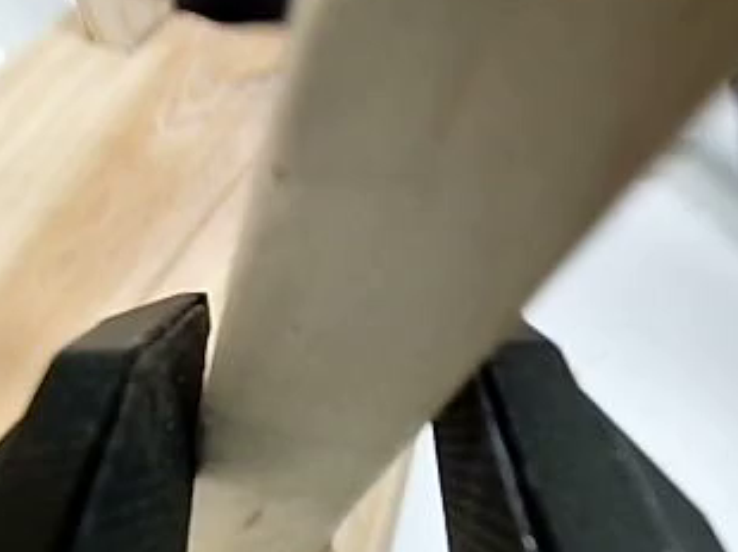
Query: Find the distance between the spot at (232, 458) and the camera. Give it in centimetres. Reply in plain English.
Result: I'd say 8.6 cm.
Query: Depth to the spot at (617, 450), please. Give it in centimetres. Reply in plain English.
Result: I'd say 6.9 cm.
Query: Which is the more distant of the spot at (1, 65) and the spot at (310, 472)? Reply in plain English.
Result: The farther one is the spot at (1, 65).
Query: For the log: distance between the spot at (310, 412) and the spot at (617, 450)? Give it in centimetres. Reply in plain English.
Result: Looks like 3.0 cm.
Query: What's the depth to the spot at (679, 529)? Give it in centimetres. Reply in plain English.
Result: 6.4 cm.
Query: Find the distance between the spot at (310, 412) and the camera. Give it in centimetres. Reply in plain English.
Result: Somewhere near 7.3 cm.
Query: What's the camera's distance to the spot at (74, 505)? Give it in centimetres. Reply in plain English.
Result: The depth is 6.1 cm.
